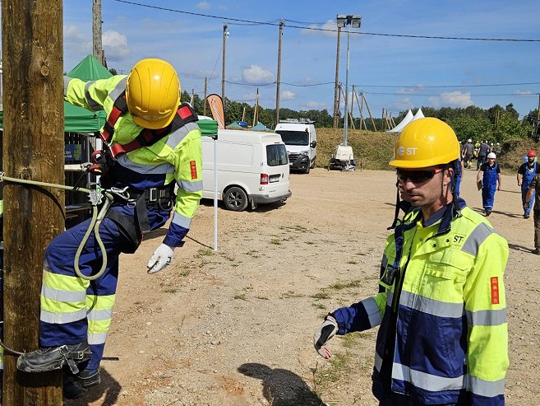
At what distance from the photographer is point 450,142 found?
2403 millimetres

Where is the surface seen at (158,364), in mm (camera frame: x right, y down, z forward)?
(-1022, 1476, 5143)

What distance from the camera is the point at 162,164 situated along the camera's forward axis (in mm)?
3693

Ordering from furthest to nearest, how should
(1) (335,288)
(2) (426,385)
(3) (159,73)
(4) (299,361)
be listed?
1. (1) (335,288)
2. (4) (299,361)
3. (3) (159,73)
4. (2) (426,385)

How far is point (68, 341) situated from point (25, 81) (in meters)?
1.45

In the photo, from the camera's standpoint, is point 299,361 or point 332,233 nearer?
point 299,361

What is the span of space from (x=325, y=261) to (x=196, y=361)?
15.5 feet

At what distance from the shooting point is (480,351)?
86.9 inches

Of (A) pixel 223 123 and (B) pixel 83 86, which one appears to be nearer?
(B) pixel 83 86

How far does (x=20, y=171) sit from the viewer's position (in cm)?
263

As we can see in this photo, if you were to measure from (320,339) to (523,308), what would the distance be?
18.5 feet

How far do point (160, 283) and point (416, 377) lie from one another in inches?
235

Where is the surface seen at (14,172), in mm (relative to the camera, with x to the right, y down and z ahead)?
(-1196, -143, 2631)

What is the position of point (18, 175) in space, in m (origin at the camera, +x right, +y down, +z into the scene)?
(-1.18, -0.13, 2.63)

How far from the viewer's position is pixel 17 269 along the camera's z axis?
2736mm

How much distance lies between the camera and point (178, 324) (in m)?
6.20

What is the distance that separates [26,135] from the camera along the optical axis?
261 cm

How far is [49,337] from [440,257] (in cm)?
211

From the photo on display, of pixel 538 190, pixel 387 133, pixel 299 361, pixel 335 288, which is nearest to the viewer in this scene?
pixel 299 361

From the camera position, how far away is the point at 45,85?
260 cm

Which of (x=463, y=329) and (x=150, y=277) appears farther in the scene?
(x=150, y=277)

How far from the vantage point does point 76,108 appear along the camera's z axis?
29.1 feet

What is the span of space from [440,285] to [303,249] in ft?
27.3
